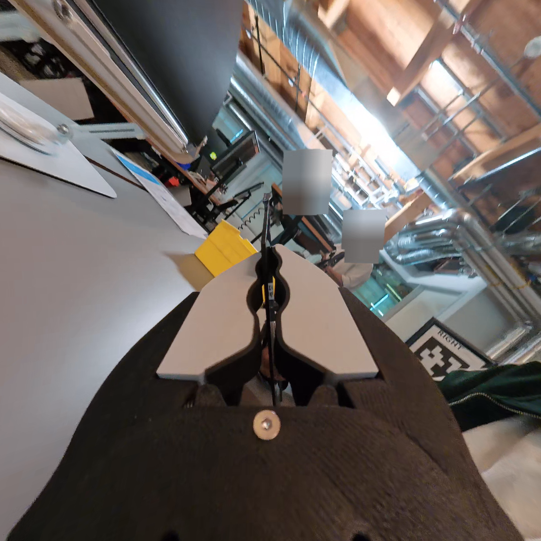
What distance separates the spot at pixel x=280, y=15 from the camera? Use feet. Round it. Return JSON.
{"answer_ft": 8}
Find the depth of the spot at pixel x=355, y=98. Use feet. Round it. Return JSON.
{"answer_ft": 8}
Estimate how far from the lens the spot at pixel x=448, y=122 is. Use feet. Round it. Return JSON.
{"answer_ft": 9}
Looking at this photo, is the spot at pixel x=416, y=5 farther from the camera than the spot at pixel x=176, y=53? Return JSON.
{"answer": true}
Which is the far one, the spot at pixel x=343, y=512 or the spot at pixel x=176, y=332? Return JSON.
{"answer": "spot at pixel x=176, y=332"}
What distance separates the spot at pixel x=176, y=53 from the spot at pixel x=416, y=5? Use feet. Round it. Return JSON.
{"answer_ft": 11}
